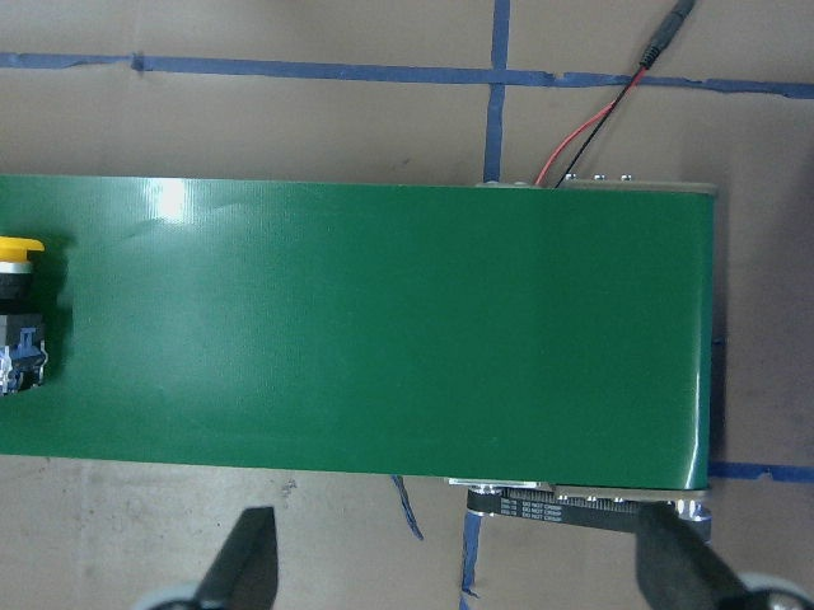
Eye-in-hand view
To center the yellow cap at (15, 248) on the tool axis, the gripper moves 21.6 centimetres to the left and 7.0 centimetres up.
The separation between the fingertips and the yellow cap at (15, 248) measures 27.3 centimetres.
